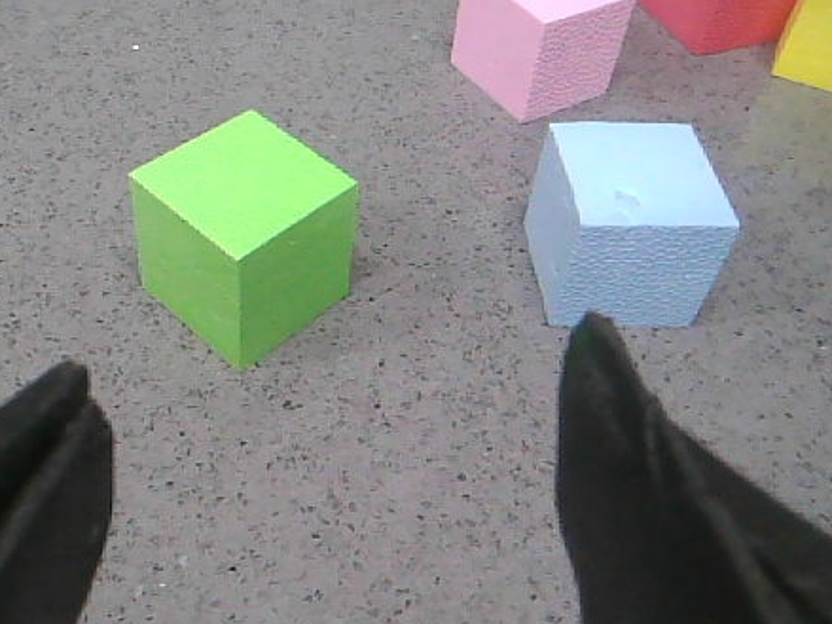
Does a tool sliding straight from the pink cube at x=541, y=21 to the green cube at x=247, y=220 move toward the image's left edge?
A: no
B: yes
B
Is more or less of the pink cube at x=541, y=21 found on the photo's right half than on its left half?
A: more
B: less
A
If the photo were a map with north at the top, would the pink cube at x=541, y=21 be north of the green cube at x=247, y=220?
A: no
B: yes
B
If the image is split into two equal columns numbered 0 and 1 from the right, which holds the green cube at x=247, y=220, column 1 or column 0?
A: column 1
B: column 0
A
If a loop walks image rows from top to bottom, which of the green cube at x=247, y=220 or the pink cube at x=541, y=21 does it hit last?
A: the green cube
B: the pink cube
A
